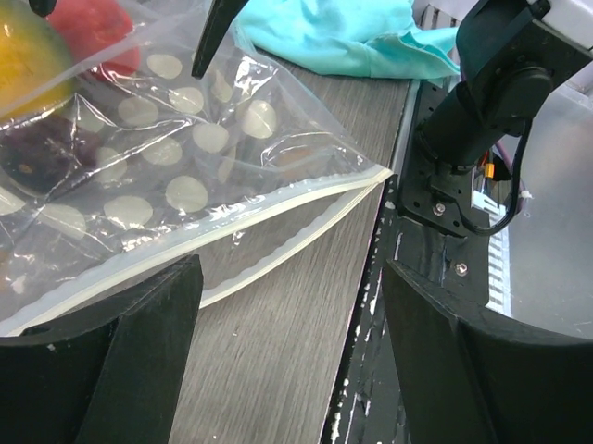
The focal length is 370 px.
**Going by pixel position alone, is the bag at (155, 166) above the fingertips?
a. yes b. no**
a

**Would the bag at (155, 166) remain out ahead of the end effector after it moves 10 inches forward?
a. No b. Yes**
a

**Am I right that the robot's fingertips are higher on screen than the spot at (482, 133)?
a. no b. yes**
a

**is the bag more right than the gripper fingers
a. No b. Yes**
a

